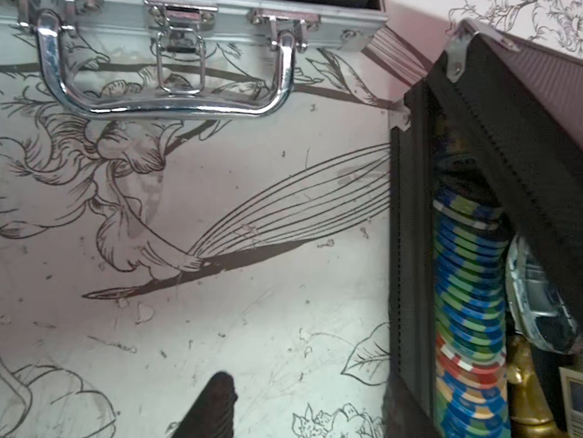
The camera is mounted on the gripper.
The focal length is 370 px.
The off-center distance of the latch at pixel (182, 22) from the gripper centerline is 5.4 centimeters to the left.
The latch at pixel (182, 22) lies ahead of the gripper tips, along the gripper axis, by 10.6 centimeters.
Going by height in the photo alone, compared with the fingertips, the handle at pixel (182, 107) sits higher.
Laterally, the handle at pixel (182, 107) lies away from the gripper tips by 5.8 centimeters to the left.
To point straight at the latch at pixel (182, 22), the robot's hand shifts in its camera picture up.
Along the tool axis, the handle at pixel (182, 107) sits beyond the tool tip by 10.2 centimeters.
